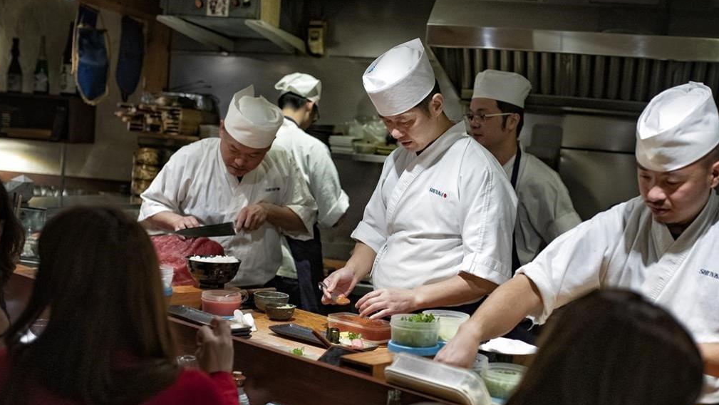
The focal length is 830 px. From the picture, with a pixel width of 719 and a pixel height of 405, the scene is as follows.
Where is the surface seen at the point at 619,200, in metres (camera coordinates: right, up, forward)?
(1.66, 0.02, 5.30)

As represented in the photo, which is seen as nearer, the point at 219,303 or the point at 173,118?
the point at 219,303

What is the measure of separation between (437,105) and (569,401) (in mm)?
2081

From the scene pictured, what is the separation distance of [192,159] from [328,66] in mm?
2331

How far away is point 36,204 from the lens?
18.5 ft

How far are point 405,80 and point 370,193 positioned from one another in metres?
2.98

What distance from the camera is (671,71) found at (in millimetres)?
4773

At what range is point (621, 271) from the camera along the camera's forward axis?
2.49 meters

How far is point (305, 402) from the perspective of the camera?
2278 millimetres

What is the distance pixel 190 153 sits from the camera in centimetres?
394

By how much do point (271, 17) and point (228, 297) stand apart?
2.93 meters

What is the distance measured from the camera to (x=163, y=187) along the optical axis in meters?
3.92

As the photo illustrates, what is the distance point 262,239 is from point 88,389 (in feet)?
8.00

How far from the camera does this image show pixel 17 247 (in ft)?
7.38

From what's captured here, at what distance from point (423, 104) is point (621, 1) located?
2194 mm

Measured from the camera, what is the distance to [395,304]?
270 centimetres

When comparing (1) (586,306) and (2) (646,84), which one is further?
(2) (646,84)

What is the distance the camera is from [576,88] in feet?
16.9

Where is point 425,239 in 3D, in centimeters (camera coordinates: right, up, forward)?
(25, -14, 307)

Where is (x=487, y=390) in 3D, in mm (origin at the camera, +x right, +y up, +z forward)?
(311, -456, 2014)

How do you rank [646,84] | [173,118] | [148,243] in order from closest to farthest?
[148,243]
[646,84]
[173,118]

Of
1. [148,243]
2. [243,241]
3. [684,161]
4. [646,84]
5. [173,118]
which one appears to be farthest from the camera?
[173,118]

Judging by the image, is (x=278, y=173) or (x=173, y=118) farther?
(x=173, y=118)
